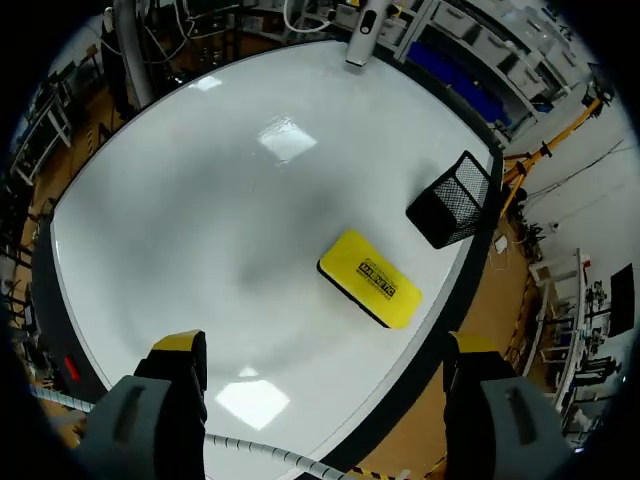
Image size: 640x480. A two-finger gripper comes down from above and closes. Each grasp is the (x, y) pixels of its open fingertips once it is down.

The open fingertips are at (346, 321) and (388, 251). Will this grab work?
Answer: Yes

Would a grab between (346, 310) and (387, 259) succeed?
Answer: Yes

